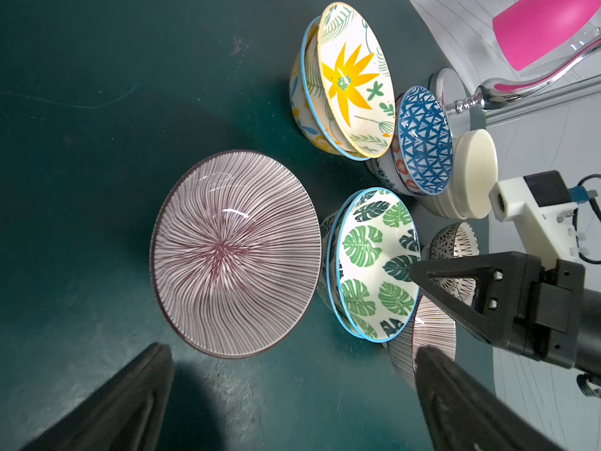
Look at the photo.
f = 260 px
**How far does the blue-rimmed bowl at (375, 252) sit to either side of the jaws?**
0.09 meters right, more or less.

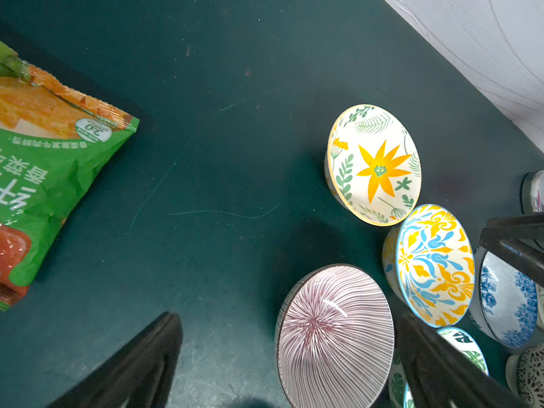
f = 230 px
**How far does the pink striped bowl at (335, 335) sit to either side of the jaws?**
0.05 meters right, more or less.

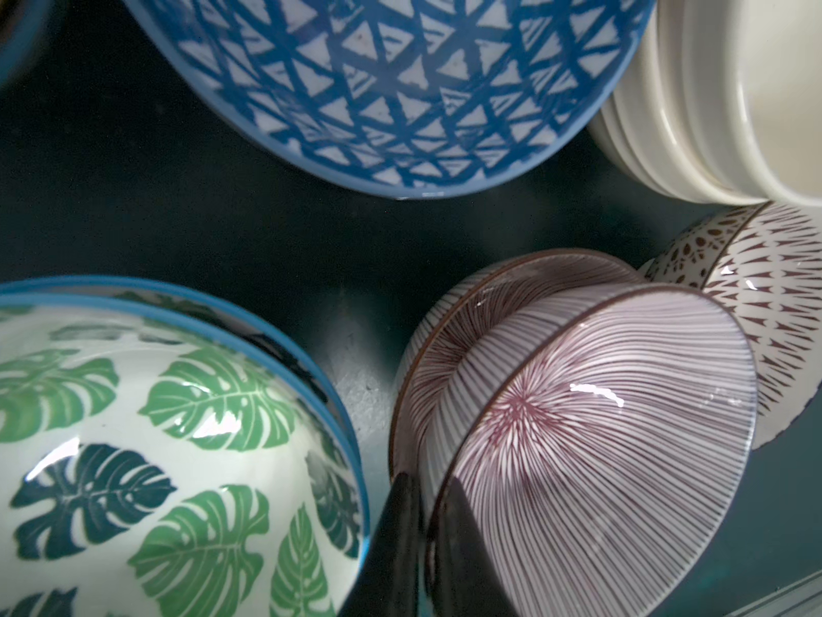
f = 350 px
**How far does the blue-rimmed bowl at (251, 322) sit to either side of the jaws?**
0.04 meters left, more or less.

